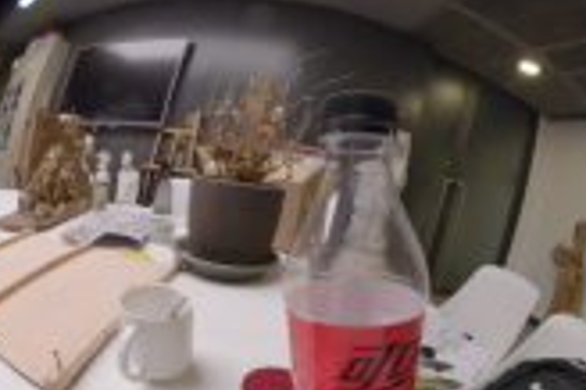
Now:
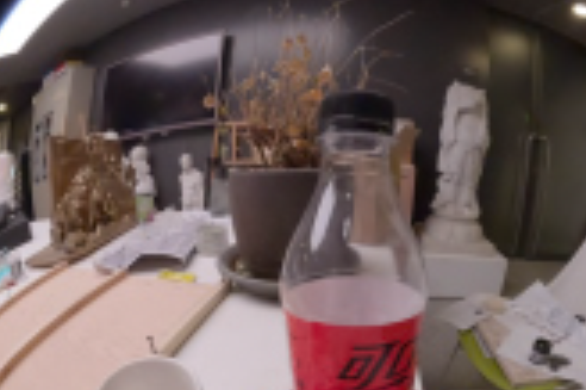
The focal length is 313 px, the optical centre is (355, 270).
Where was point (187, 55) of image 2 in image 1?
[152, 54]
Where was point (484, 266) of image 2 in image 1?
hidden
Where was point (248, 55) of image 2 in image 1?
[205, 65]
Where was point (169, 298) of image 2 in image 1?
[132, 269]
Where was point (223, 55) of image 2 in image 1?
[183, 61]
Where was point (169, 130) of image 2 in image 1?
[117, 125]
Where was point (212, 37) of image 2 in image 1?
[178, 41]
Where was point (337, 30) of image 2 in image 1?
[289, 57]
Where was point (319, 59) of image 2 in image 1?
[267, 82]
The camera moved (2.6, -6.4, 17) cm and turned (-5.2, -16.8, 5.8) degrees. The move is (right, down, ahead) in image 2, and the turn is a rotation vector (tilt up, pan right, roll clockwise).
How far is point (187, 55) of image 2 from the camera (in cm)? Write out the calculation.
Same point in image 1: (152, 54)
Lens distortion: too large to triangulate
Depth by eye ≈ 198.0 cm
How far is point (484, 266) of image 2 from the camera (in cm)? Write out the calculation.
Same point in image 1: hidden, so can't triangulate
Depth by eye ≈ 204.0 cm
